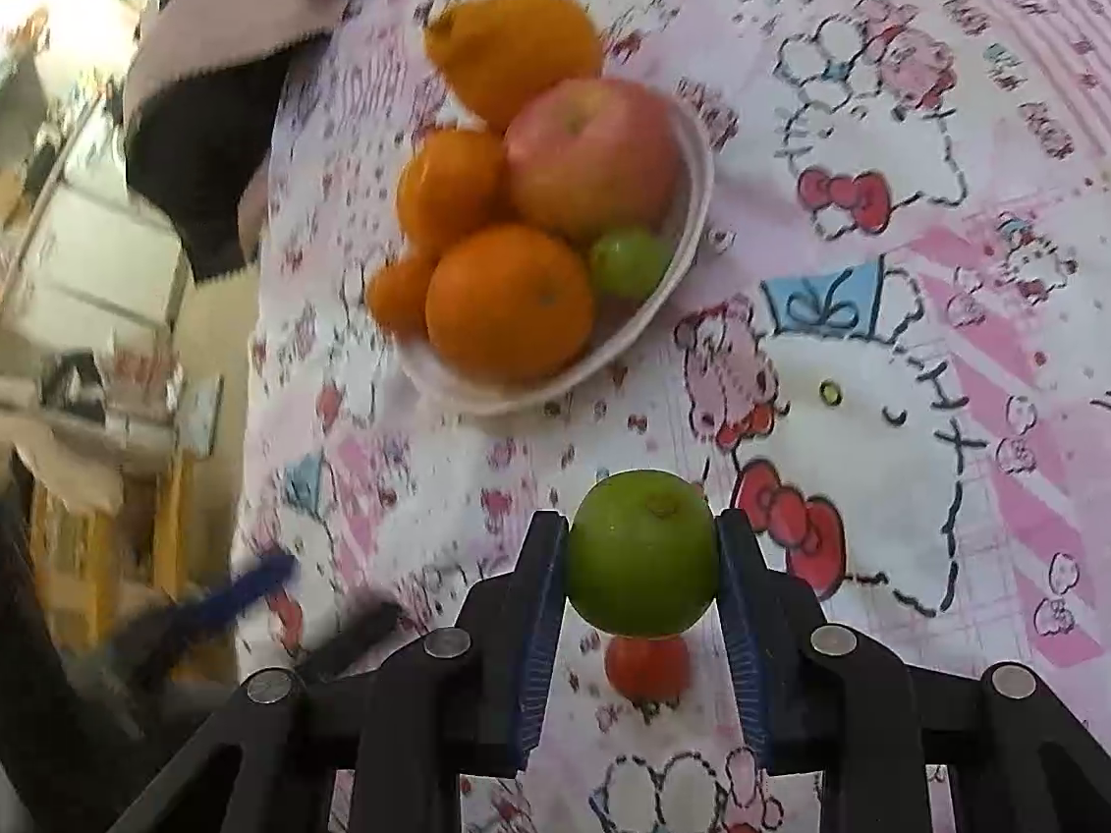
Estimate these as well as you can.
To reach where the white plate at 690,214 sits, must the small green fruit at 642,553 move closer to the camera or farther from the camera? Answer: farther
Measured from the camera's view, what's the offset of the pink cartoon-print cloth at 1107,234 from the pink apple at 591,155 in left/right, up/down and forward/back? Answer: right: 19.6 cm, then down: 3.8 cm, then back: 6.7 cm
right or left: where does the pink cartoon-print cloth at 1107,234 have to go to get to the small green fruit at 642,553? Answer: left
